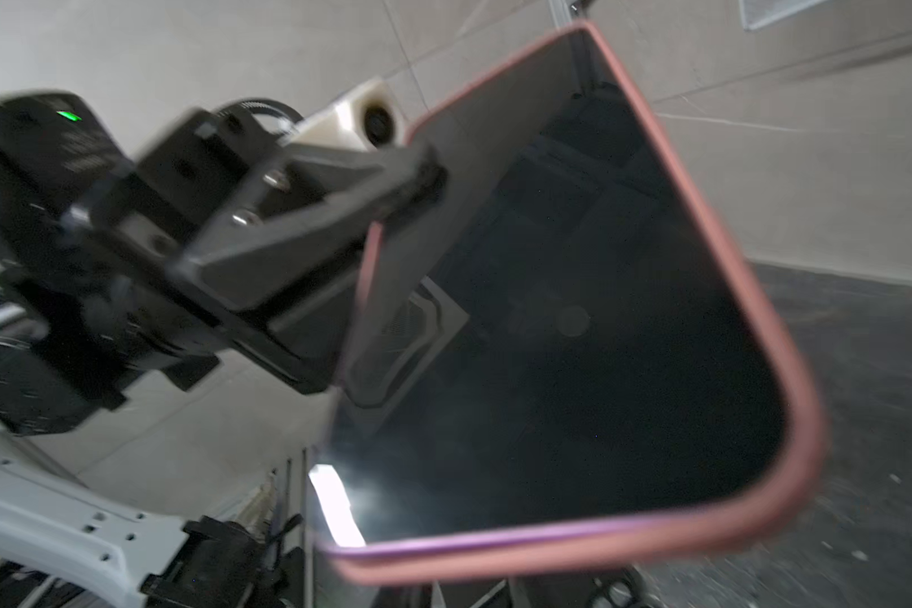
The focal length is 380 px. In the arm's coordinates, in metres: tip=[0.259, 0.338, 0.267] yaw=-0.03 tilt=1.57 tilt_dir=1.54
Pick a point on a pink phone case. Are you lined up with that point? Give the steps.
Pink phone case: at (457, 558)
Going straight down, the gripper lands: below the image
Error right in the image: about 0.013 m
Error up in the image: about -0.030 m (as if seen from straight overhead; perspective puts the point's pixel above the landing spot)
Image right, in the arm's axes = (cos(yaw), sin(yaw)) = (cos(-0.03), sin(-0.03)) = (1.000, -0.030)
Image up, in the arm's axes = (-sin(yaw), cos(yaw)) = (0.030, 1.000)
Move = error right * image right + error up * image up = 0.013 * (1.000, -0.030) + (-0.030) * (0.030, 1.000) = (0.012, -0.030) m
Goal = tip + move = (0.259, 0.338) + (0.012, -0.030) = (0.271, 0.308) m
Length of the move = sqrt(0.012^2 + (-0.030)^2) = 0.032 m
Lined up (within 0.02 m)? 0.032 >= 0.02, so no
